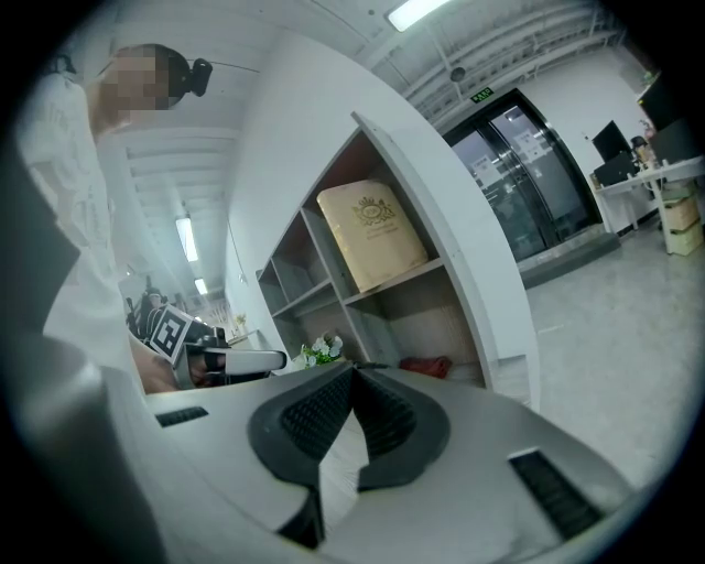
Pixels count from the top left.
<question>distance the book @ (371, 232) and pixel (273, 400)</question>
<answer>31.7 centimeters.</answer>
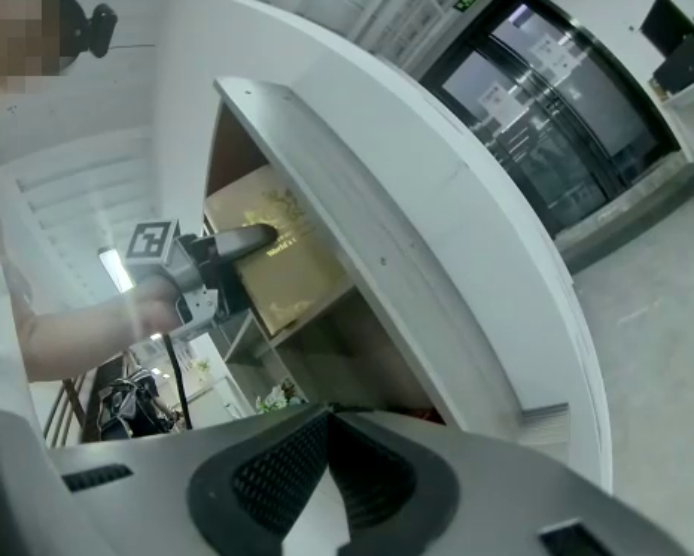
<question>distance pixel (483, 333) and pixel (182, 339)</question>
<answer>37.2 centimeters.</answer>
